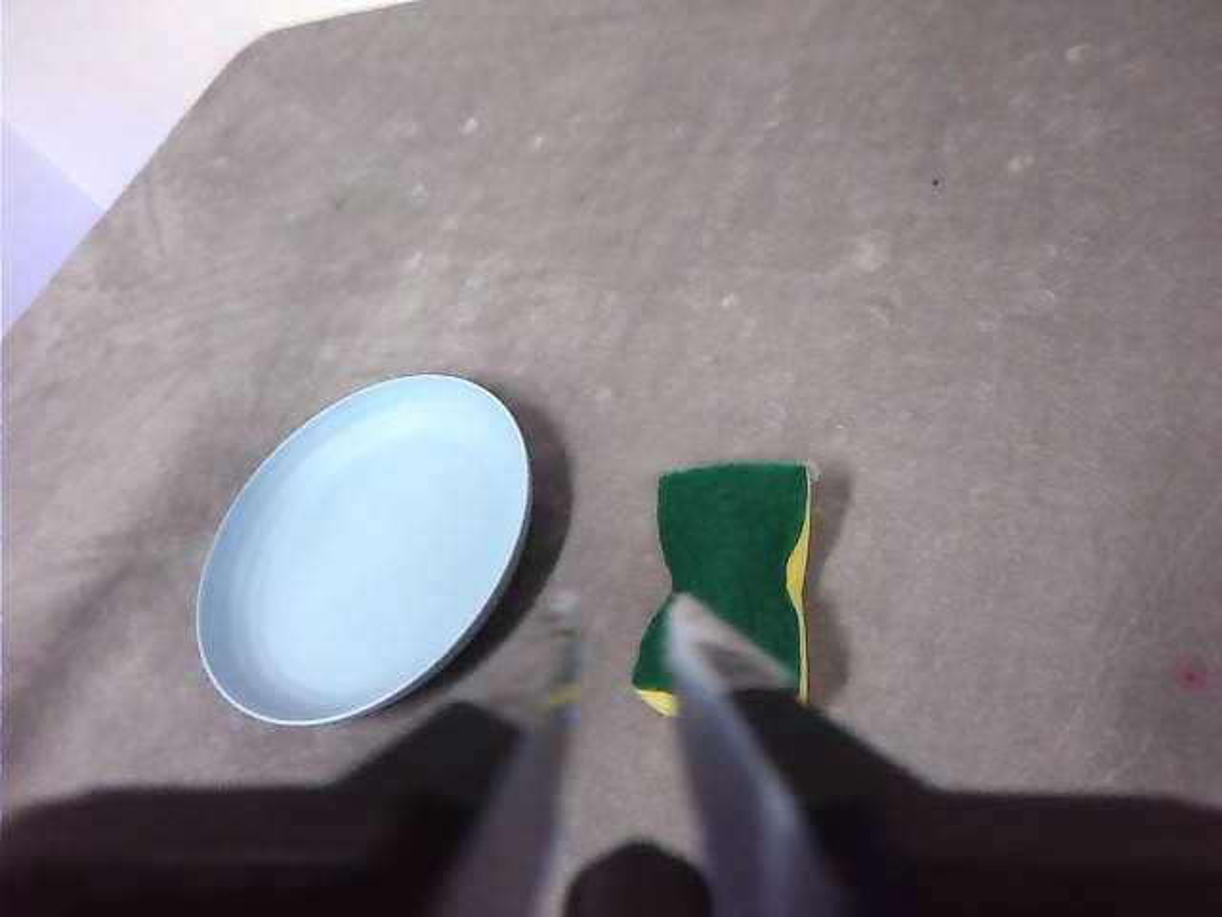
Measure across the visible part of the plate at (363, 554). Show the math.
Actual size ≈ 19.8 cm
Edge pixels: (222, 694), (507, 409)
Apparent size = √((507 − 222)² + (694 − 409)²) = 403 px
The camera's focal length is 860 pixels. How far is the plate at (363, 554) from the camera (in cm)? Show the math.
Depth = focal length × actual size ÷ apparent size = 860 × 19.8 ÷ 403 = 42.3 cm
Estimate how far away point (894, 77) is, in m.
0.511
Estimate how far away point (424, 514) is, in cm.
46.6
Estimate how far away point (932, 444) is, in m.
0.375
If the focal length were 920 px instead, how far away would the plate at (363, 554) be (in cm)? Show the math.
Depth = focal length × actual size ÷ apparent size = 920 × 19.8 ÷ 403 = 45.2 cm
